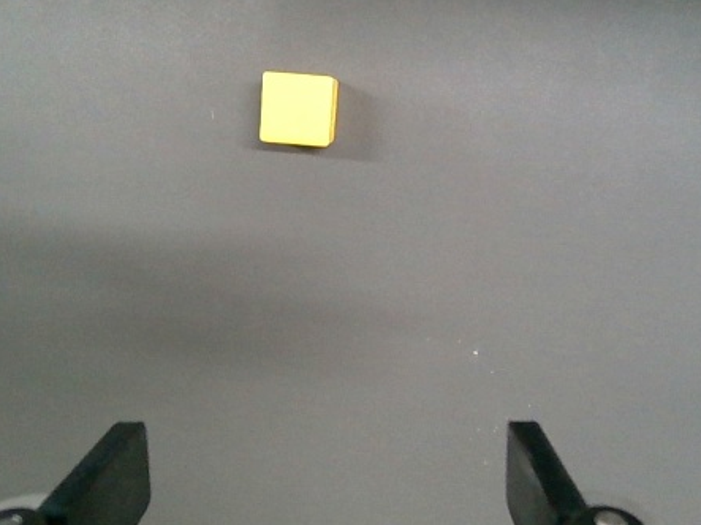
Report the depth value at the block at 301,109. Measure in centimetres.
43.3
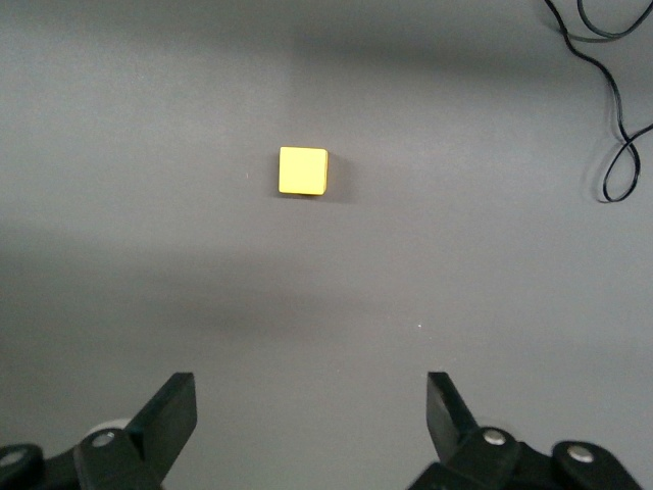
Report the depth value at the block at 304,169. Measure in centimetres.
43.7
